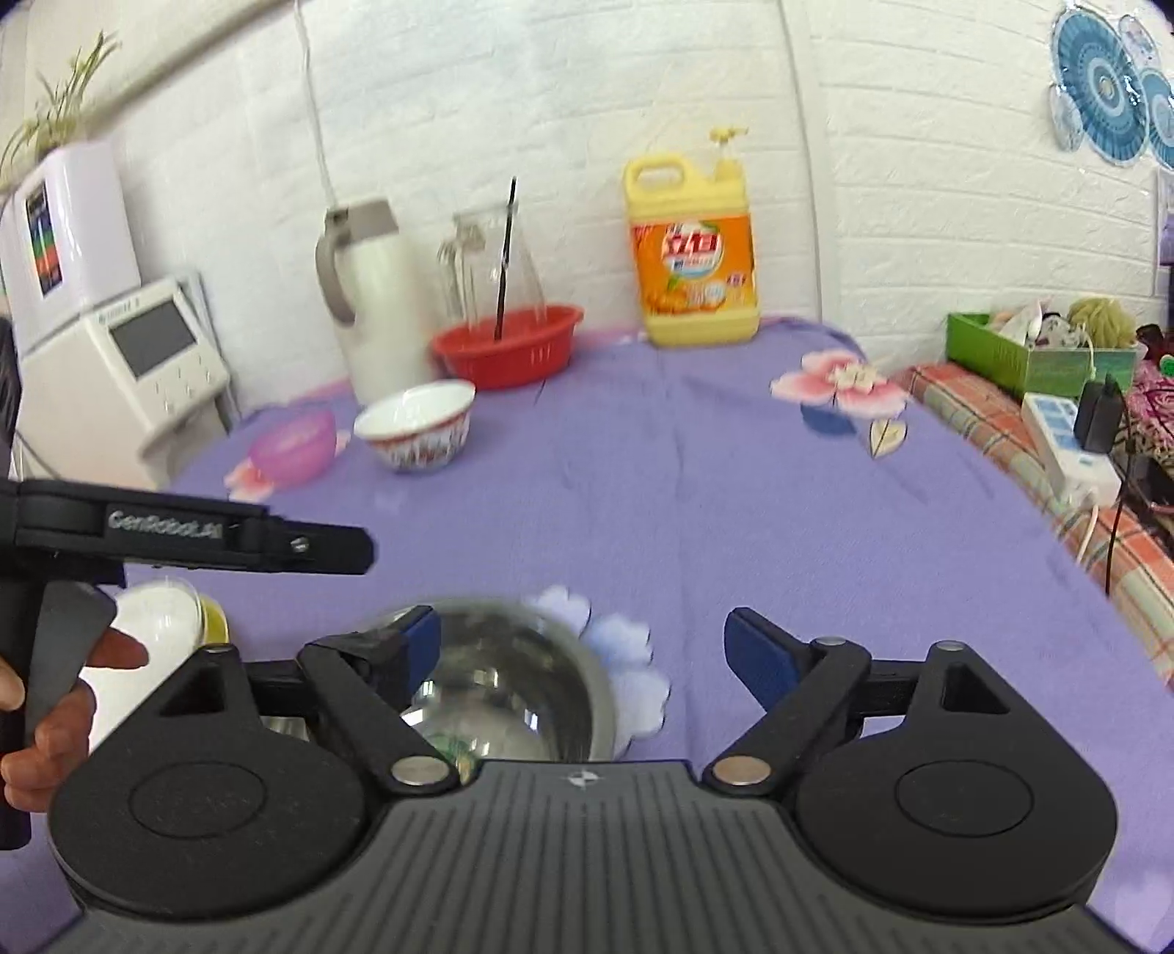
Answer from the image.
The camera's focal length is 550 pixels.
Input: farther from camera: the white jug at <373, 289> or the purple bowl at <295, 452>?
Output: The white jug.
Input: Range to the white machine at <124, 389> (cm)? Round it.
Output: Roughly 55 centimeters.
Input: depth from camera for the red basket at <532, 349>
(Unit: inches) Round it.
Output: Roughly 23 inches.
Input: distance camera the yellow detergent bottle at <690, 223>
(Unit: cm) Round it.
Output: Roughly 56 centimeters.
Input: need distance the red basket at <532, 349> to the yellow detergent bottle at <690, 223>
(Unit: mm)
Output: Roughly 232 millimeters.
